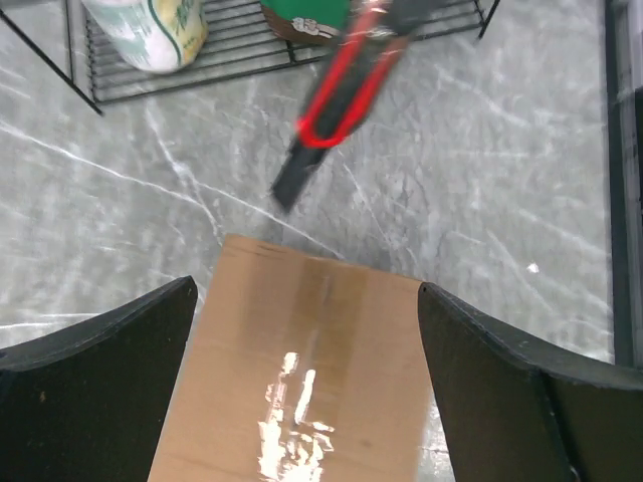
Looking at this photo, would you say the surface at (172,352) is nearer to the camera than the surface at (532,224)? yes
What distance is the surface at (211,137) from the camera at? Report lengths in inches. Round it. 16 inches
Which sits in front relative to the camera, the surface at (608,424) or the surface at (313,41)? the surface at (608,424)
